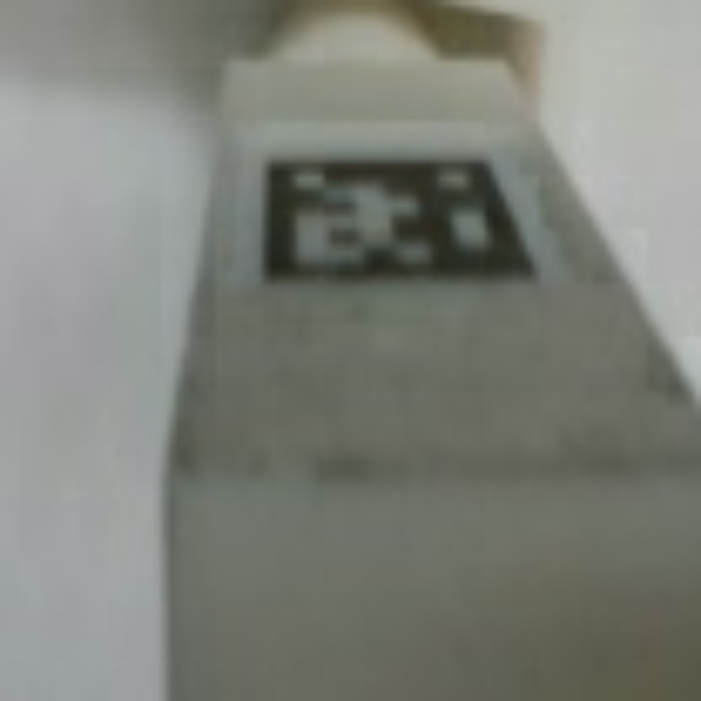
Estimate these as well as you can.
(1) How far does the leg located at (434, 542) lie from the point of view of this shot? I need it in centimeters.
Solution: Approximately 6.0 cm
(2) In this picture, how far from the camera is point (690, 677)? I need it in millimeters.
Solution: Approximately 62 mm
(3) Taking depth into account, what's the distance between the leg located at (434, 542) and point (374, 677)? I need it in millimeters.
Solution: Approximately 6 mm
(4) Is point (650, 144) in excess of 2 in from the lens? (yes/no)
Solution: Yes
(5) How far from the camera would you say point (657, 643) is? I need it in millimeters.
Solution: Approximately 61 mm
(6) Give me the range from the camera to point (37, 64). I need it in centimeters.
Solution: Approximately 14.3 cm
